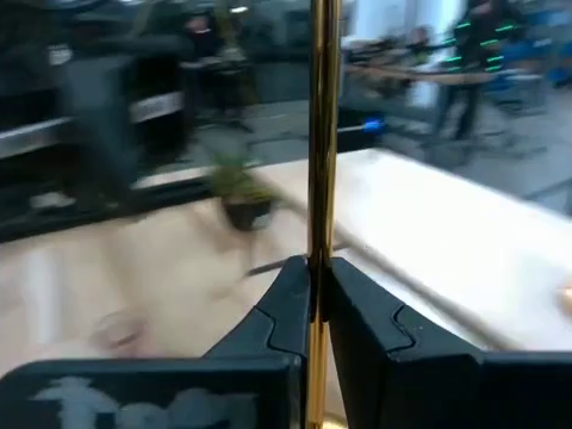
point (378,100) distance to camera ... 12.1 feet.
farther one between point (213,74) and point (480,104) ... Point (213,74).
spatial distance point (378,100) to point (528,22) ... 5.0 feet.
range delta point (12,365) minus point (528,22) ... -10.3 feet.
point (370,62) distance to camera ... 12.4 feet.
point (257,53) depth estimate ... 15.9 feet.
